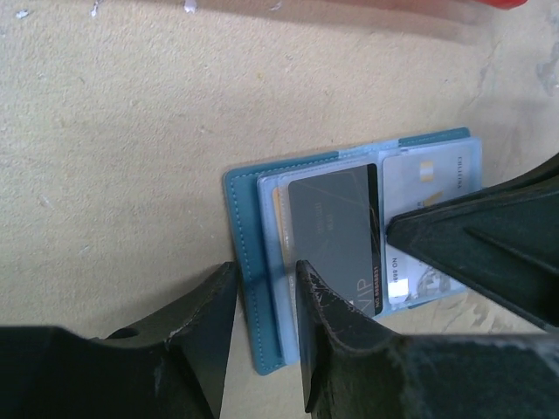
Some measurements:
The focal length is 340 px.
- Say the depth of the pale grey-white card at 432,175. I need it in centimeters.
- 18.6 cm
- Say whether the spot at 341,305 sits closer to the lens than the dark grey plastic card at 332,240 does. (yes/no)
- yes
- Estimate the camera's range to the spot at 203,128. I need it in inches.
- 5.4 in
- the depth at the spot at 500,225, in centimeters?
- 15.2 cm
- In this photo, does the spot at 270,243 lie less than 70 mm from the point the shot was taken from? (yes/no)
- no
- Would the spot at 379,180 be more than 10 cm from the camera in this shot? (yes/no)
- yes
